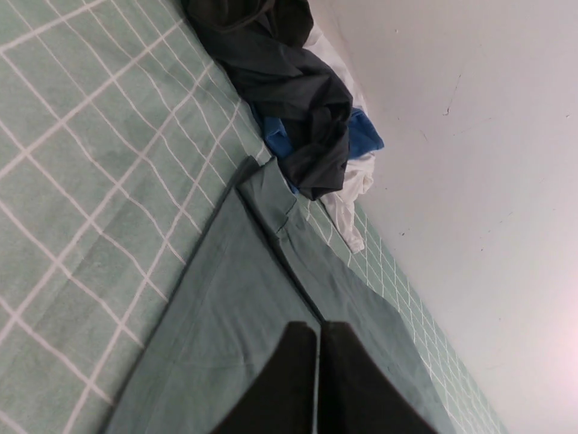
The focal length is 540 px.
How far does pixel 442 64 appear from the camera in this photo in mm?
715

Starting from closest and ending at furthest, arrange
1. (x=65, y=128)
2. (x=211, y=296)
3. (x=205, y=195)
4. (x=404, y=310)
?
1. (x=65, y=128)
2. (x=211, y=296)
3. (x=205, y=195)
4. (x=404, y=310)

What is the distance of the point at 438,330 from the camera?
0.996m

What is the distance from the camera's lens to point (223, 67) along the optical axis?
585mm

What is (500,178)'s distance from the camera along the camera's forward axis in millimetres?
785

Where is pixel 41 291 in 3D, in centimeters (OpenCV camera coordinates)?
(-11.5, 3.5, 25.9)

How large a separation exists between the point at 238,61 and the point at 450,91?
318 mm

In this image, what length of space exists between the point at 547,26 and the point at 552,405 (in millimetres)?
720

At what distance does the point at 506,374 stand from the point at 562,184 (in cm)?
41.4

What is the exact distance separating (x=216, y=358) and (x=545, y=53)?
0.572 meters

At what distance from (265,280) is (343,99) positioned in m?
0.274

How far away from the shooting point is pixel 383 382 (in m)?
0.088

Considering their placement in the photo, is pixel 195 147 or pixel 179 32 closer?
pixel 195 147

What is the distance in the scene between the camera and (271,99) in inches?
23.04

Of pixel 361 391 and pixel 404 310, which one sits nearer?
pixel 361 391

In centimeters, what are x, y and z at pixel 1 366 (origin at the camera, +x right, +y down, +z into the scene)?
(-11.6, 6.1, 22.6)

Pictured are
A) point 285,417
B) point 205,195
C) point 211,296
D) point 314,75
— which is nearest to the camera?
point 285,417

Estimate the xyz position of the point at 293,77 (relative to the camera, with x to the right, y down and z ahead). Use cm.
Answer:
(0.5, -15.1, 59.0)

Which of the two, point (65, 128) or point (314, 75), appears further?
point (314, 75)

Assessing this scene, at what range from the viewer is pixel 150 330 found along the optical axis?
314 millimetres

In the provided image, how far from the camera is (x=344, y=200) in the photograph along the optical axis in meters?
0.719

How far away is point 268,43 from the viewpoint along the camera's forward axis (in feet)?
1.874

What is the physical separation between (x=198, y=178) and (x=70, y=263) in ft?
0.554
